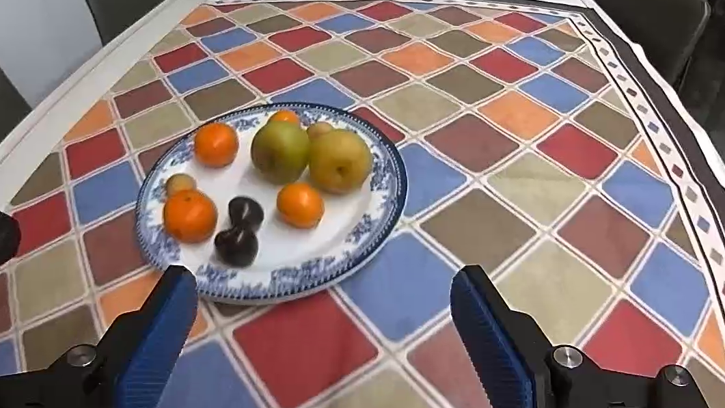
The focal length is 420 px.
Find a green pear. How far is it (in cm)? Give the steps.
Pixel: (277, 149)
Edge pixels: (275, 183), (284, 120)
Size in pixels = √((284 - 275)² + (183 - 120)²) = 64 px
Actual size ≈ 4.9 cm
Distance from the camera = focal length × actual size / size in pixels = 420 × 4.9 / 64 = 32.2 cm
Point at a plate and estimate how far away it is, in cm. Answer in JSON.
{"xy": [296, 263], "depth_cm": 27.7}
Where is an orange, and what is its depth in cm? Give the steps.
Pixel: (190, 216)
Edge pixels: (190, 189), (190, 242)
Size in pixels = 242 - 189 = 53 px
Actual size ≈ 3.8 cm
Distance from the camera = focal length × actual size / size in pixels = 420 × 3.8 / 53 = 30.1 cm
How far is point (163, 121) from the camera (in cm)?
43.6
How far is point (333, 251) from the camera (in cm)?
27.9
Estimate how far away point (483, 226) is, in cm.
29.4
